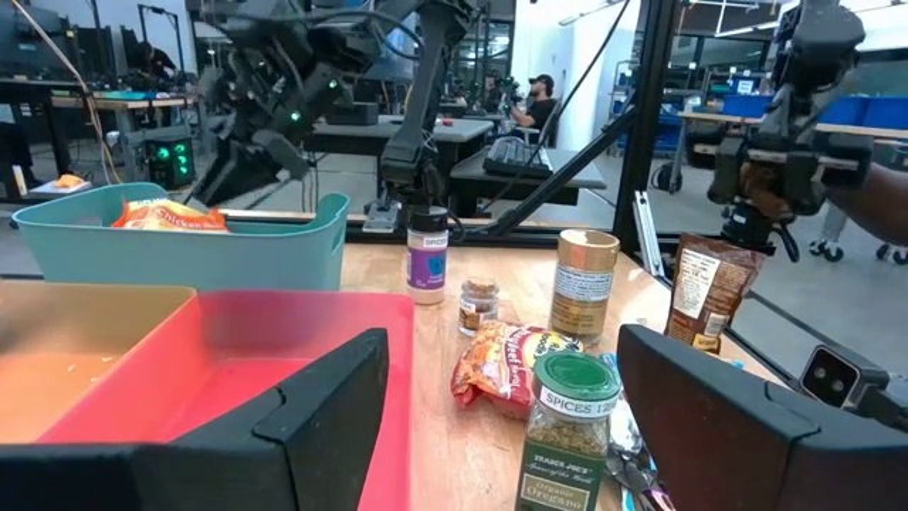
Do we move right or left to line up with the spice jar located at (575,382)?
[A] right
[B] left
[A] right
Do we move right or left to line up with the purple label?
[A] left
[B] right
[A] left
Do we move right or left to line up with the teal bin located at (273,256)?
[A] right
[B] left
[B] left
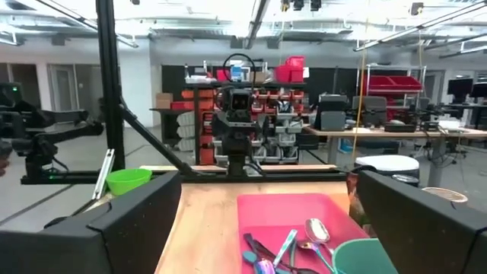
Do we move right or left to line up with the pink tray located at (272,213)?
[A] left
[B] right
[B] right
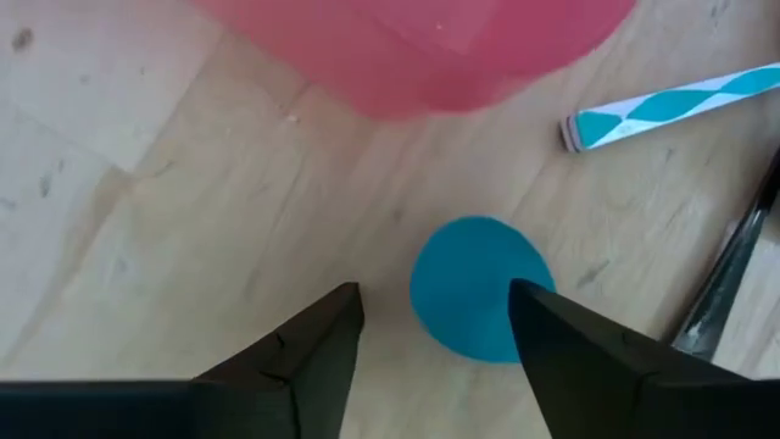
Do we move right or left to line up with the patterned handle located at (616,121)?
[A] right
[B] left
[A] right
